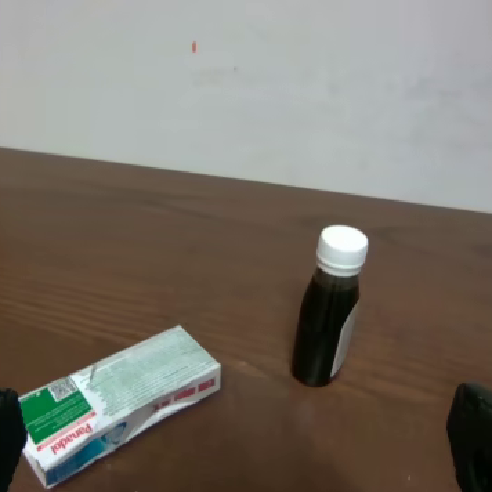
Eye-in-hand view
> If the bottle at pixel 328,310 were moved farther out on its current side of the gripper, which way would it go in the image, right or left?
right
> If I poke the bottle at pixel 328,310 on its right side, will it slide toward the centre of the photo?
yes
